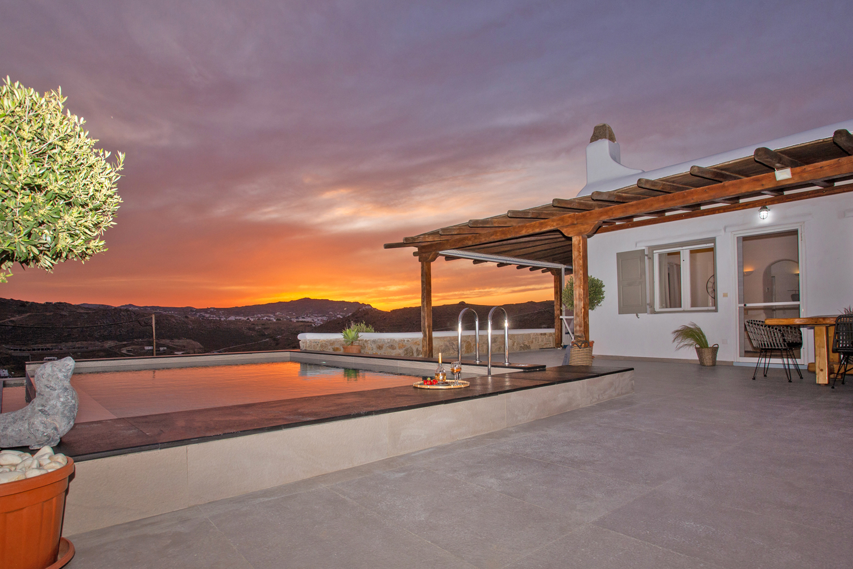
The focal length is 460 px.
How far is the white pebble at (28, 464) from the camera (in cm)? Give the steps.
Opposite edges: (15, 469), (39, 461)
Real size: about 8.4 cm
Apparent size = sqrt((39 - 15)^2 + (469 - 461)^2) = 25 px
Depth = focal length * real size / apparent size = 460 * 8.4 / 25 = 154.6 cm
